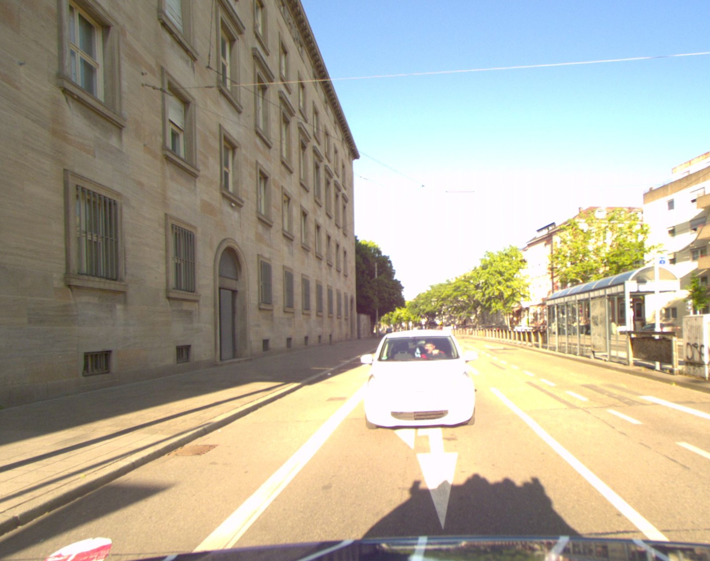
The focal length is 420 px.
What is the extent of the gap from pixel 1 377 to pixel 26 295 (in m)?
1.56

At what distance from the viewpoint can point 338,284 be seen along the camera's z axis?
1427 inches

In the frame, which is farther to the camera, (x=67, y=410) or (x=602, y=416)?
(x=67, y=410)

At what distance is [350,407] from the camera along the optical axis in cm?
877

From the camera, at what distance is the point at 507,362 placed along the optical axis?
16.2m

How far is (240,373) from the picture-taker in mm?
14531

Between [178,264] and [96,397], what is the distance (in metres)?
4.86

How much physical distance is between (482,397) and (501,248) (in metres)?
65.3

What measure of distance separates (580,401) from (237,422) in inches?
265

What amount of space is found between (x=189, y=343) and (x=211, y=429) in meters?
7.38

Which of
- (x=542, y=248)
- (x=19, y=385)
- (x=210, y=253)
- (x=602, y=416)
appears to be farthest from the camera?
(x=542, y=248)

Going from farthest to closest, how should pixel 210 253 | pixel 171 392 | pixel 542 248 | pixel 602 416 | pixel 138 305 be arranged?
pixel 542 248
pixel 210 253
pixel 138 305
pixel 171 392
pixel 602 416

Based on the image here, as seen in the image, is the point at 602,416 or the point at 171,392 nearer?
the point at 602,416

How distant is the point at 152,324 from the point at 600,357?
15.8 meters

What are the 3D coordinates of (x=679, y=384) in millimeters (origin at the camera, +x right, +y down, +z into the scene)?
(7408, 2321, 8236)

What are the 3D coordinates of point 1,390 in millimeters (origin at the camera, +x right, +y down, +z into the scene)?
(-6058, 1993, 8312)

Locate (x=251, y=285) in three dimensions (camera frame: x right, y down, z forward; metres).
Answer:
(-4.19, 0.30, 18.99)

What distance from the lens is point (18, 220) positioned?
9034mm

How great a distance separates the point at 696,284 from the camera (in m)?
31.1

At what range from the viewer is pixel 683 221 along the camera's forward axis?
122 ft

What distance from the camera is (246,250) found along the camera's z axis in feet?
61.0

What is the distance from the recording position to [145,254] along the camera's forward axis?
1241cm

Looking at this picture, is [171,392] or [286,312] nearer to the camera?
[171,392]
